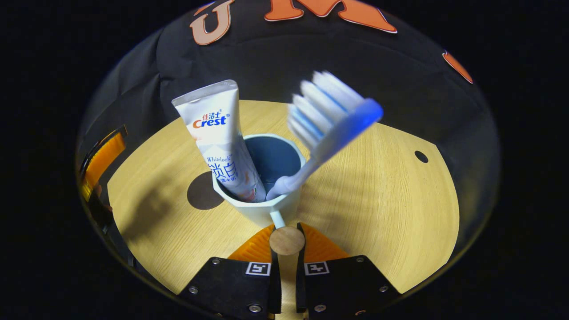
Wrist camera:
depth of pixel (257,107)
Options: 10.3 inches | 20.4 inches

20.4 inches

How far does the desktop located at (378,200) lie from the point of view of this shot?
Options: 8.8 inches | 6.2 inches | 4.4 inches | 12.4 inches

8.8 inches

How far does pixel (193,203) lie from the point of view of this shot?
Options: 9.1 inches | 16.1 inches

9.1 inches

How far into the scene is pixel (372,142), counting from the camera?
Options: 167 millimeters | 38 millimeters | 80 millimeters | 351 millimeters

351 millimeters

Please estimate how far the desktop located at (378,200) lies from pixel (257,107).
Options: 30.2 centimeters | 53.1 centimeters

53.1 centimeters

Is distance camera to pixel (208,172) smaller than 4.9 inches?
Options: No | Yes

No

